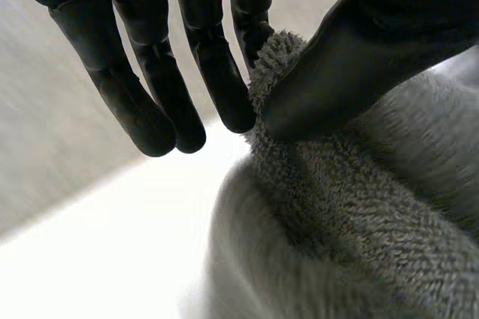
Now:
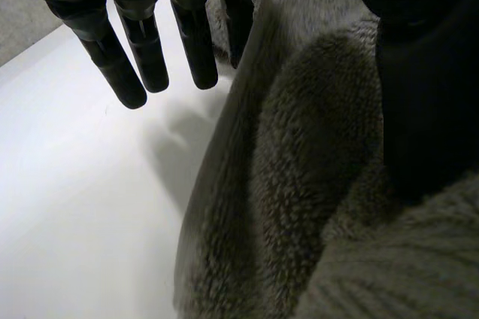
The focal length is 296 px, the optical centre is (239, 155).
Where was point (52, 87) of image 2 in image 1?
[100, 273]
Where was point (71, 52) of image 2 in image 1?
[126, 227]
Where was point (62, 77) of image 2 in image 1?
[113, 261]
